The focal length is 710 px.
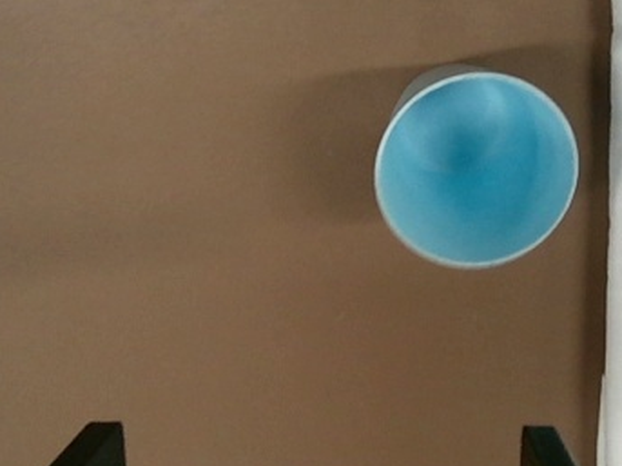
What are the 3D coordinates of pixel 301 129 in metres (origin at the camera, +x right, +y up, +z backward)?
(-0.004, 0.051, -0.345)

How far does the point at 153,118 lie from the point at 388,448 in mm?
230

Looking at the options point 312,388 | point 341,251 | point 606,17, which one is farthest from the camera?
point 312,388

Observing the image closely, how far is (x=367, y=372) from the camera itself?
396 millimetres

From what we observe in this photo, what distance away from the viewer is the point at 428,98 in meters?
0.330

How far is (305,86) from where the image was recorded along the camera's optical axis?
33.6cm

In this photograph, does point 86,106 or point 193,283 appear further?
point 193,283

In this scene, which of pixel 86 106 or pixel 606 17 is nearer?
pixel 606 17

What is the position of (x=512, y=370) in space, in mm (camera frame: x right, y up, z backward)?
(113, -77, -388)

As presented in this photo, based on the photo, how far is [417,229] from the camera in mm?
287

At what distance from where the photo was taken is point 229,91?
13.42 inches

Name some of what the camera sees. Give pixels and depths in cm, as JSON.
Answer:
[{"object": "cup", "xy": [477, 167], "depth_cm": 34.0}]

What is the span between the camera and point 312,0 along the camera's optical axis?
32.0 centimetres

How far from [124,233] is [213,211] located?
0.049 meters

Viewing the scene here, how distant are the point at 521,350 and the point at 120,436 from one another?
0.901 feet

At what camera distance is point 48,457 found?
0.438m

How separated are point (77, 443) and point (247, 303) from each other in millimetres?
240

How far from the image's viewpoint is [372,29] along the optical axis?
32.3cm
